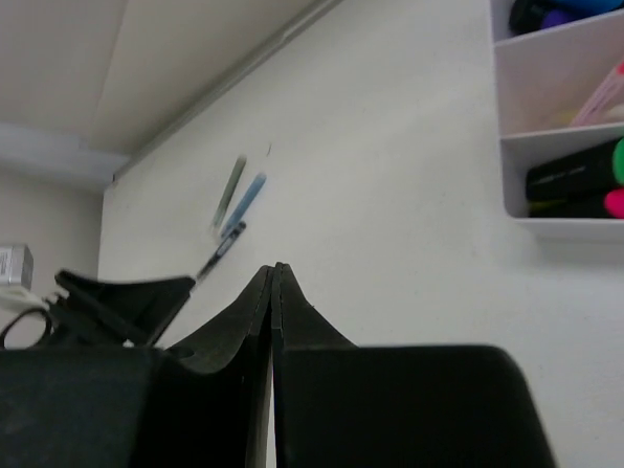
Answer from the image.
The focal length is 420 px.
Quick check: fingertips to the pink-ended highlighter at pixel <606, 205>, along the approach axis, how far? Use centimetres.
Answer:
7
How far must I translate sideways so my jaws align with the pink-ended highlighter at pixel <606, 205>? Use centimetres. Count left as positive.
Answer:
-18
